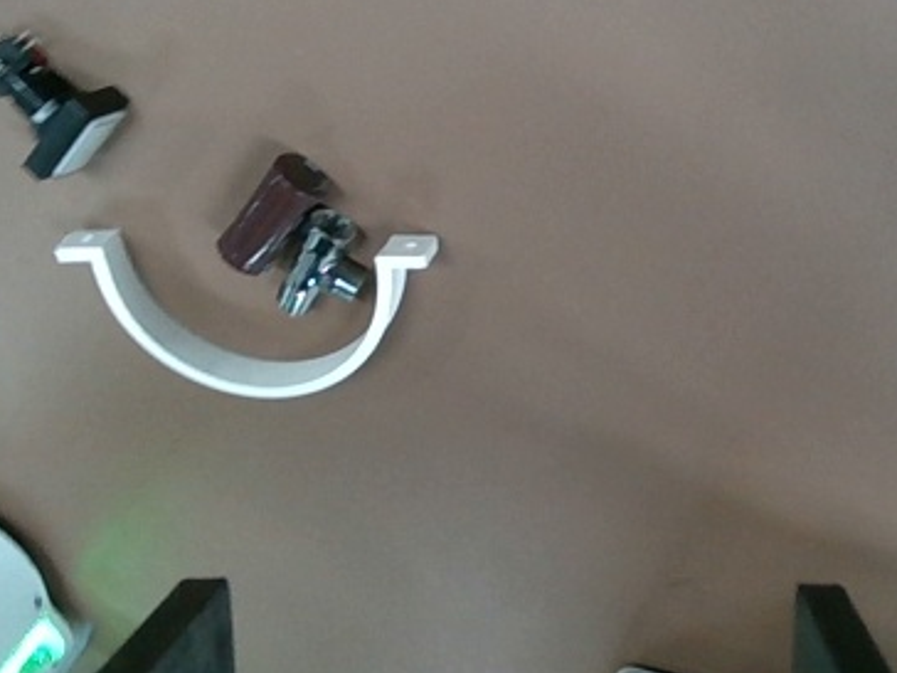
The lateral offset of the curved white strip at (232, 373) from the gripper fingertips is 0.18 meters to the left.
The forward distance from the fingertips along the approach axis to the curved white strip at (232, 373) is 0.36 meters.
